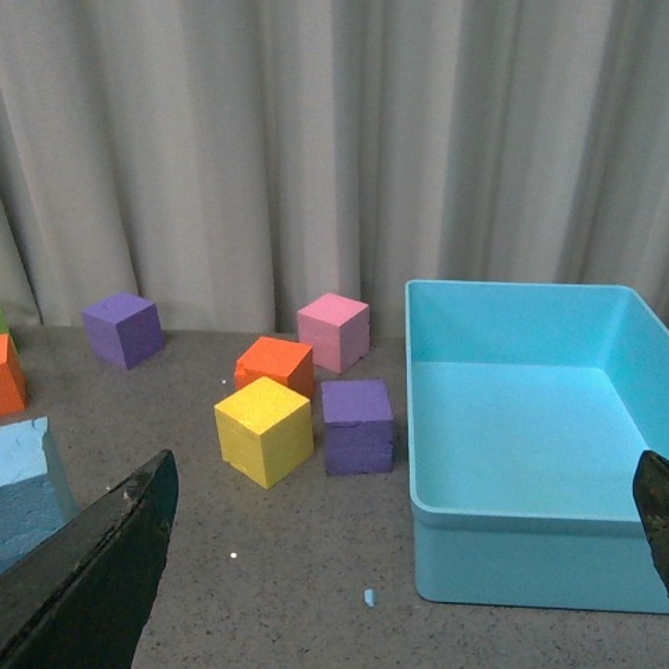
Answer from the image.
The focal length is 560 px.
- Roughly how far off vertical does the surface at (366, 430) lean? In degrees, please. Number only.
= 1
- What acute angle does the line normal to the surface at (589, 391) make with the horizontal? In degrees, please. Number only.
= 90
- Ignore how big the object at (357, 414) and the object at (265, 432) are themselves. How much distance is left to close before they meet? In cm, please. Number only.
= 1
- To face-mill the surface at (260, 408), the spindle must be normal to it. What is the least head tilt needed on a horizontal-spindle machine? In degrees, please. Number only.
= 87
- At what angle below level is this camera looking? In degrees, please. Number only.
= 29
